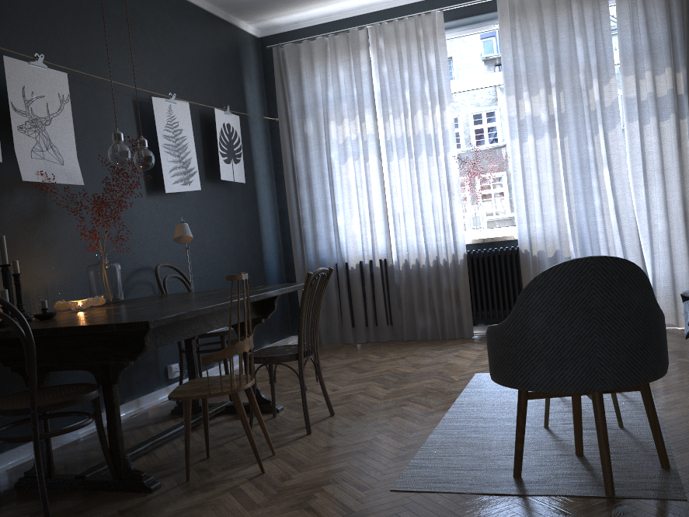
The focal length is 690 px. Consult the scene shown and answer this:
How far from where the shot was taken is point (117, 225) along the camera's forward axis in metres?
4.38

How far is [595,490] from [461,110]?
4379mm

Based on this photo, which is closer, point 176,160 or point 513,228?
point 176,160

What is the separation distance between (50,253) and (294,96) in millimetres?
3098

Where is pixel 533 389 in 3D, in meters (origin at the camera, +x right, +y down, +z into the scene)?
(0.66, 0.45, 2.39)

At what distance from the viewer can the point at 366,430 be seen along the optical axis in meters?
3.40

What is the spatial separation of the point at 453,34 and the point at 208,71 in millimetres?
2186

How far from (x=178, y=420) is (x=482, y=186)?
3335 millimetres

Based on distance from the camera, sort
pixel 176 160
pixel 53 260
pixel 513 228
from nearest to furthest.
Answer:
pixel 53 260 → pixel 176 160 → pixel 513 228

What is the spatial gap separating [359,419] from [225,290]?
1127mm

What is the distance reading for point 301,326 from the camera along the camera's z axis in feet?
11.4

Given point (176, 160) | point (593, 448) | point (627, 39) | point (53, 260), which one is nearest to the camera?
point (593, 448)

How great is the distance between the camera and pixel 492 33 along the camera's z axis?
6.05 m

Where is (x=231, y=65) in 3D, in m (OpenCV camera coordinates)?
(-0.98, -1.68, 6.03)

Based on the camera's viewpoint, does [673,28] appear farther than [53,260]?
Yes

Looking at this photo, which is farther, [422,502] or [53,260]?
[53,260]

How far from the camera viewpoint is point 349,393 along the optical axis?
425 centimetres

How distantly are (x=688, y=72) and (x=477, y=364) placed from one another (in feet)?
8.91

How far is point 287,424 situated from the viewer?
3.66m

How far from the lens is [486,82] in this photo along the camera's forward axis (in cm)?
608

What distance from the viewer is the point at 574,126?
5505 mm

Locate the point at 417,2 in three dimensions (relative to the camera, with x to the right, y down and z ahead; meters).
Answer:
(0.64, -2.23, 6.05)

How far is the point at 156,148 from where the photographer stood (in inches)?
191
